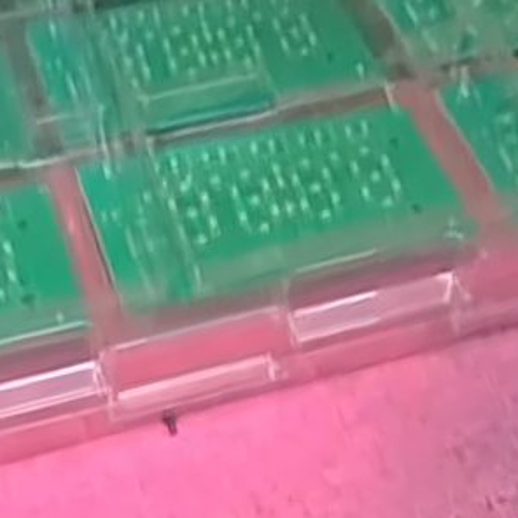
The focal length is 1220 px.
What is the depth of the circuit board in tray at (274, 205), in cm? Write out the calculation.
Edge pixels: (101, 241), (439, 165)
Physical span ≈ 10.2 cm
Apparent span = sqrt((439 - 101)^2 + (241 - 165)^2) = 346 px
Distance = focal length * physical span / apparent span = 1220 * 10.2 / 346 = 36.0 cm
